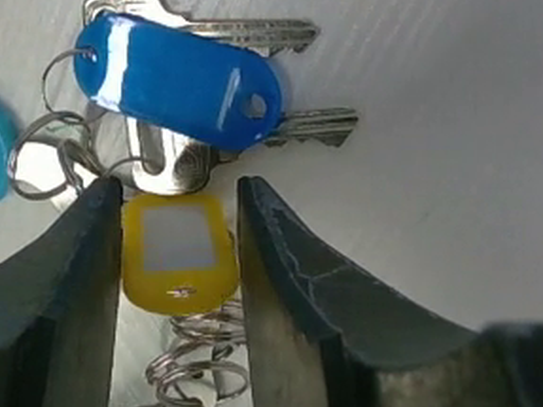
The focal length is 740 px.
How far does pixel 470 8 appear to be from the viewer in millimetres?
143

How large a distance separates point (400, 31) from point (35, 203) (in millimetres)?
99

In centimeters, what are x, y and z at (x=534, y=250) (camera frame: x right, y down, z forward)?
(5.3, 0.9, 15.9)

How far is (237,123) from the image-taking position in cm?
15.9

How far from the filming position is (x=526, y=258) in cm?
16.0

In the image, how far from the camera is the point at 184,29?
157mm

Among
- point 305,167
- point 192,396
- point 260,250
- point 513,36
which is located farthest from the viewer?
point 192,396

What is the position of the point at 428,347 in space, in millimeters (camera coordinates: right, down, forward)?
(14, 13, 73)

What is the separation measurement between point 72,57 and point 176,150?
3.3cm

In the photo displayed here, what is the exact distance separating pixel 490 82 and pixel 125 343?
0.362 ft

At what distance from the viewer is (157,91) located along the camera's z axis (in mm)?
159

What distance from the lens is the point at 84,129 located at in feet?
0.568

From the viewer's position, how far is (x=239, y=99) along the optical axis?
0.514ft

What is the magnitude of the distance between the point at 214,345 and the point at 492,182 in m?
0.077

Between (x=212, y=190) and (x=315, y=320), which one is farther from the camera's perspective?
(x=212, y=190)

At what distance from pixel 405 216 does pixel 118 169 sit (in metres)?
0.067

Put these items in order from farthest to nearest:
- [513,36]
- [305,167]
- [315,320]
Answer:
[305,167], [513,36], [315,320]

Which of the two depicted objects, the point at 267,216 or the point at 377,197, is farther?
the point at 377,197

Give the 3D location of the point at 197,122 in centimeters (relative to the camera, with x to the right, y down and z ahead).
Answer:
(-1.6, -1.8, 16.0)

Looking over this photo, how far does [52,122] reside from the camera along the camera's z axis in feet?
0.573

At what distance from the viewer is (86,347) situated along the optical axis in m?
0.091

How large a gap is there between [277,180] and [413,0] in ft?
0.160
